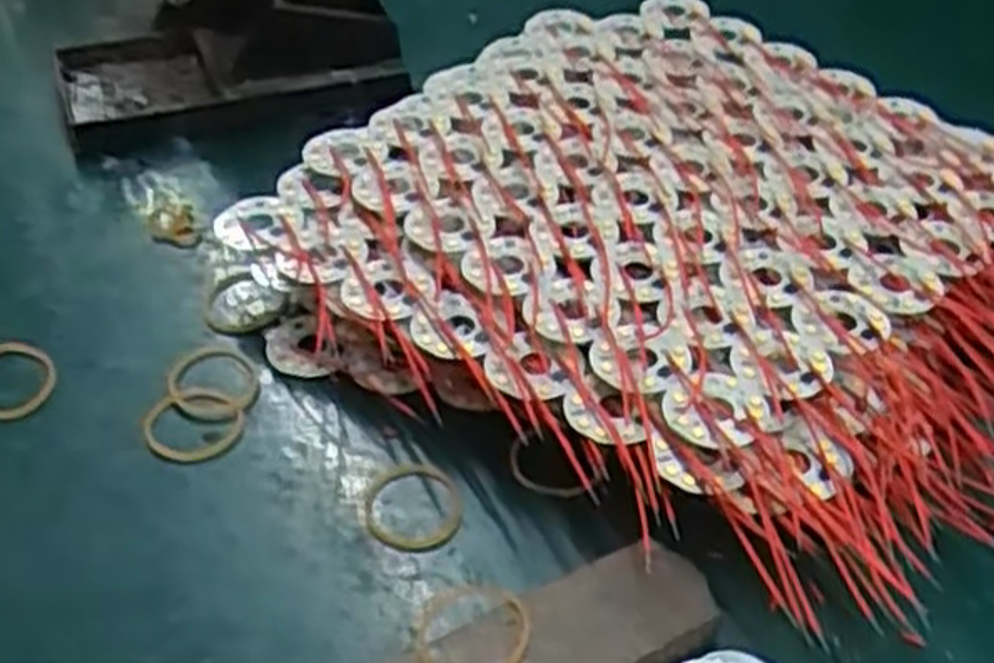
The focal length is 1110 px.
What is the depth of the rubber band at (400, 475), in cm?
35.1
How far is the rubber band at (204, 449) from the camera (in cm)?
36.5
